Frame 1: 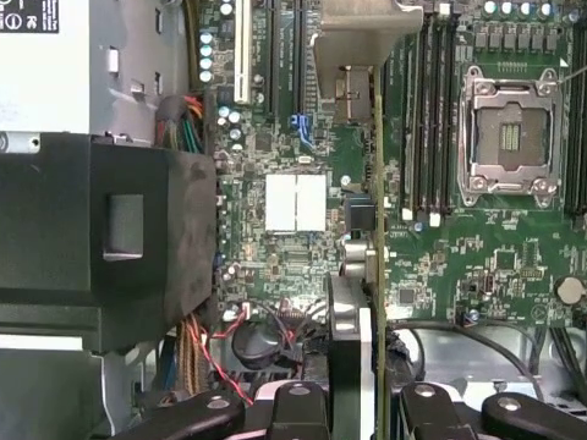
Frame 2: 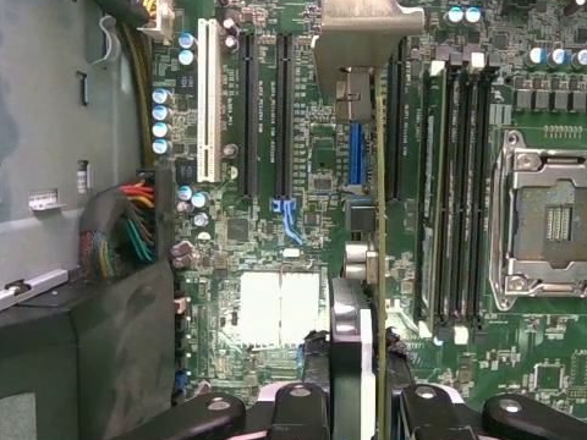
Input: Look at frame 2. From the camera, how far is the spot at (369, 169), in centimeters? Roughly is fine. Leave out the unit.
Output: 27
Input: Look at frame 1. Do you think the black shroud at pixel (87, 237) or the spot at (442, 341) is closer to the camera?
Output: black shroud at pixel (87, 237)
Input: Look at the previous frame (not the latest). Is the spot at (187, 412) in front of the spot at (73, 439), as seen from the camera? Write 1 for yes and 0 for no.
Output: 1
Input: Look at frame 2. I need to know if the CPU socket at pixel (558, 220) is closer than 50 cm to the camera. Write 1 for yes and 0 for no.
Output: 1
